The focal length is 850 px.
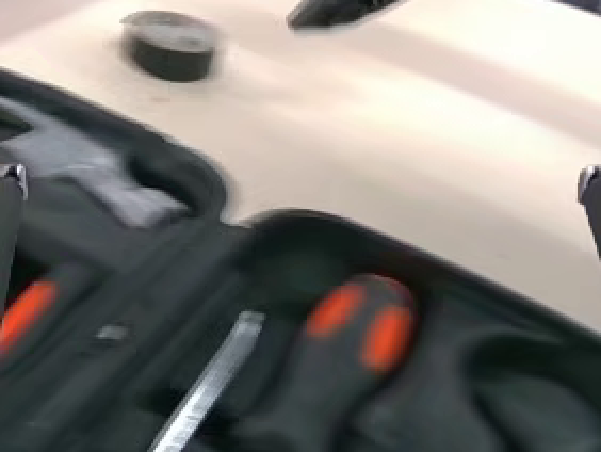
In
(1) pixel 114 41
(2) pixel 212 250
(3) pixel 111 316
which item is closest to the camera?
(3) pixel 111 316

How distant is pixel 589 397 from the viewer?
26.5 centimetres

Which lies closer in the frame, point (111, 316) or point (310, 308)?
point (111, 316)

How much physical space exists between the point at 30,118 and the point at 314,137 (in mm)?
145

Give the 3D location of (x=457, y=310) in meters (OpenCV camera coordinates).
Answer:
(0.050, 0.027, 0.277)

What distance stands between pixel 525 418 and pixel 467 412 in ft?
0.075

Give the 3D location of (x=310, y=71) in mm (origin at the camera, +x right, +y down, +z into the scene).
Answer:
(5, -88, 471)

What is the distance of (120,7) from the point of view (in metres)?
0.484

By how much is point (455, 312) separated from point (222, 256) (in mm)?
77

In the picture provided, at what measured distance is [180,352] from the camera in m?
0.228

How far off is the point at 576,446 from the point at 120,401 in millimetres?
130

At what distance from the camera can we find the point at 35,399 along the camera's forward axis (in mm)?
192

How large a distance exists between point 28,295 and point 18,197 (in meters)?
0.128

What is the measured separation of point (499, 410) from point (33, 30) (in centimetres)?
31.0

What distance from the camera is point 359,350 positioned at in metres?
0.242

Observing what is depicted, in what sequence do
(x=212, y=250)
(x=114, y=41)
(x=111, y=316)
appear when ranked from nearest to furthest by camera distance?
(x=111, y=316)
(x=212, y=250)
(x=114, y=41)

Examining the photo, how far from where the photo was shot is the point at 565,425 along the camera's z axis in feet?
0.834

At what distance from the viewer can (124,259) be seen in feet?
0.809

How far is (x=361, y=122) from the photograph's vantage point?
1.407 feet

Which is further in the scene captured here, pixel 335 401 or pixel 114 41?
pixel 114 41

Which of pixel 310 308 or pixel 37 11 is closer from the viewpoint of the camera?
pixel 310 308

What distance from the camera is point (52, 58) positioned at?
0.406m

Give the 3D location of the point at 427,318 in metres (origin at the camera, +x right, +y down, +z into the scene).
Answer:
(0.039, 0.029, 0.268)
